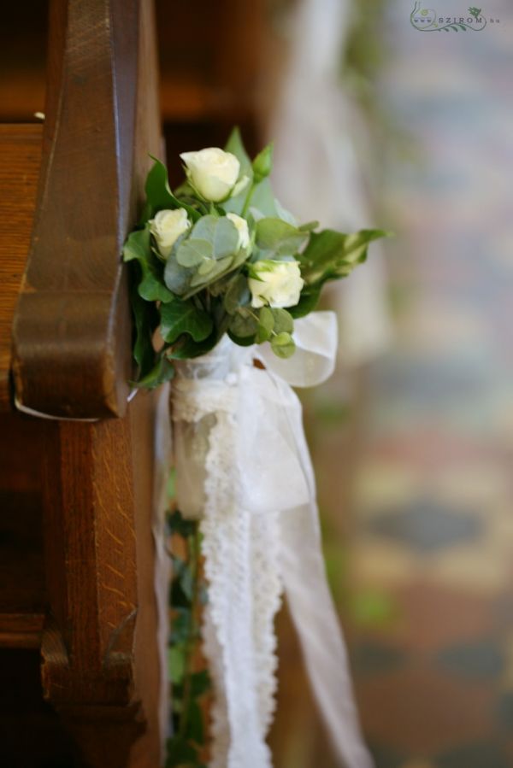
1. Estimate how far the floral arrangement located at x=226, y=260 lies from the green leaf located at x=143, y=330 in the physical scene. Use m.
0.080 metres.
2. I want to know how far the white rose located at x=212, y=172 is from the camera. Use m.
0.924 metres.
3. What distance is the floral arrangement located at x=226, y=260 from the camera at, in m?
0.904 metres.
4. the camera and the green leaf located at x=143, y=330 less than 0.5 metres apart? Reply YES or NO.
NO.
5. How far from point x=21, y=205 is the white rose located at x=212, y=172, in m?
0.145 metres.
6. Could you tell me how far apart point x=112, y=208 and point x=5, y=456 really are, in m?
0.404 metres.
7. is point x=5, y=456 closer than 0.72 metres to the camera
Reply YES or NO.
NO.
